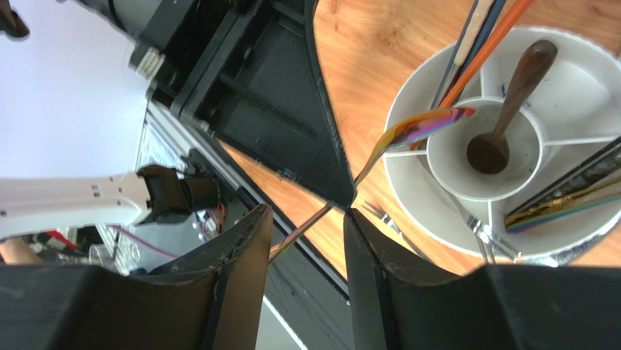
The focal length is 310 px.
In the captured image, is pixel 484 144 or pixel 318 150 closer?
pixel 318 150

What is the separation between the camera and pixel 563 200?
0.659ft

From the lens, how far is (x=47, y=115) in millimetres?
589

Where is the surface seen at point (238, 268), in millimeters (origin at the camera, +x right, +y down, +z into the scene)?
(-19, 26, 86)

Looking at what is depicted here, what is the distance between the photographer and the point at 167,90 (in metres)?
0.13

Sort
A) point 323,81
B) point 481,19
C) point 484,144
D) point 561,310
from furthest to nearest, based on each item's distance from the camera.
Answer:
point 484,144, point 481,19, point 323,81, point 561,310

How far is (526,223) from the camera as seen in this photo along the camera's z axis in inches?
8.83

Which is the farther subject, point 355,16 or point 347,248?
point 355,16

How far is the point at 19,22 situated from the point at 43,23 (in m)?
0.48

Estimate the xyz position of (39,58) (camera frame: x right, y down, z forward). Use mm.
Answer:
(-451, -195, 522)

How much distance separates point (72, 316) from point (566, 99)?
32.5cm

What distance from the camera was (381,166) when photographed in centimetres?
36.0

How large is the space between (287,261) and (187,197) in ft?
0.63

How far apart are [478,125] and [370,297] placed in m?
0.20

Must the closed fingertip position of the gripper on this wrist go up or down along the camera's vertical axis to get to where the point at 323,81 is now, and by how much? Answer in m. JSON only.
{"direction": "up", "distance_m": 0.058}

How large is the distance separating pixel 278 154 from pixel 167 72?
2.21 inches

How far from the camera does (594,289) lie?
0.03m

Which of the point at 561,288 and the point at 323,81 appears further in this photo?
the point at 323,81

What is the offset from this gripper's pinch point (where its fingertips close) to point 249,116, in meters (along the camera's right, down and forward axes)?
(-0.025, -0.043, -0.007)

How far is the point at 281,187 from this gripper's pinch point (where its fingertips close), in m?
0.32

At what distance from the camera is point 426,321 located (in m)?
0.05

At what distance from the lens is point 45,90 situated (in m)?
0.56

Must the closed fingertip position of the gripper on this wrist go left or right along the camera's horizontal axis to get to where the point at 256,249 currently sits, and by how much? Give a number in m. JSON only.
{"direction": "left", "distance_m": 0.017}

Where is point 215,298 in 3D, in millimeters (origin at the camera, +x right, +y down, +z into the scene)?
(-19, 26, 66)

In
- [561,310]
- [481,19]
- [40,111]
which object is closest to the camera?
[561,310]

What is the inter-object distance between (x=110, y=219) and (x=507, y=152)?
448 mm

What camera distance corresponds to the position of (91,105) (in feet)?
2.08
